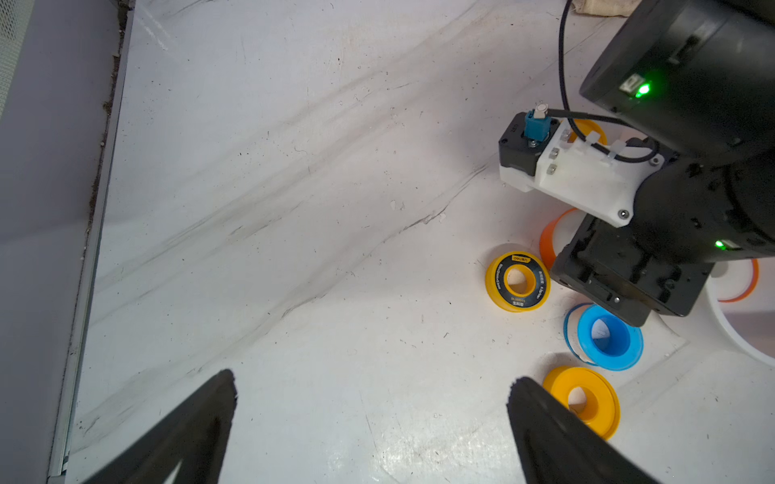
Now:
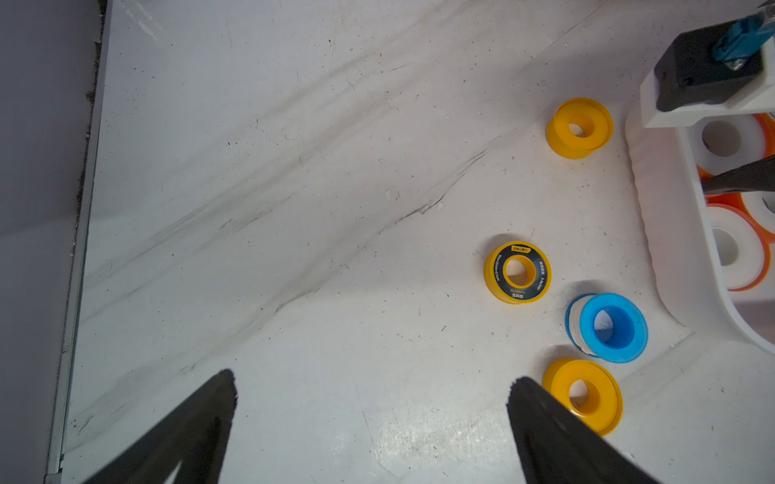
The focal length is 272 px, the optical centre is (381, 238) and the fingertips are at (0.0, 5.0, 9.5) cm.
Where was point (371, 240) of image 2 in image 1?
[376, 248]
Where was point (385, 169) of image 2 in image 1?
[390, 181]
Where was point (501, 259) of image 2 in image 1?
[502, 268]
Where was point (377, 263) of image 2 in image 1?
[382, 271]
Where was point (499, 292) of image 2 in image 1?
[500, 300]
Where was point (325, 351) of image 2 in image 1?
[330, 356]
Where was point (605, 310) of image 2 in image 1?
[602, 319]
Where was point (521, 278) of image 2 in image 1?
[522, 287]
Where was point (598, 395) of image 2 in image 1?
[596, 402]
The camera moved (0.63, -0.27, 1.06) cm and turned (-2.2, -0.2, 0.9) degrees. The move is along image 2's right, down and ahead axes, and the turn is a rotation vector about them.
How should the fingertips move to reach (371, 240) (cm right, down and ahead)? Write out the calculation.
Match in image 1: (376, 248)
Lens distortion: small
With the camera's turn undone = (376, 248) rotated by (2.2, 0.2, -0.9) degrees = (377, 238)
Parallax in x = 377 − 371 = 6 px, too small to triangulate
Estimated depth ≈ 28.5 cm
Right of the camera = (x − centre x) × depth / focal length = (371 − 381) × 28.5 / 272 = -1.0 cm
Down from the camera = (y − centre y) × depth / focal length = (240 − 238) × 28.5 / 272 = 0.2 cm
Offset = (right, down, depth) − fingertips = (-1.0, 0.2, 28.5) − (0.0, 5.0, 9.5) = (-1.0, -4.8, 19.0) cm
Between the fingers? no
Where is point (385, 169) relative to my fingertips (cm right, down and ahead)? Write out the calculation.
Match in image 1: (390, 181)
Lens distortion: small
With the camera's turn undone = (390, 181) rotated by (2.2, 0.2, -0.9) degrees = (390, 170)
Parallax in x = 390 − 385 = 5 px, too small to triangulate
Estimated depth ≈ 29.9 cm
Right of the camera ≈ 0.4 cm
Down from the camera ≈ -7.1 cm
Offset = (right, down, depth) − fingertips = (0.4, -7.1, 29.9) − (0.0, 5.0, 9.5) = (0.4, -12.1, 20.4) cm
Between the fingers? no
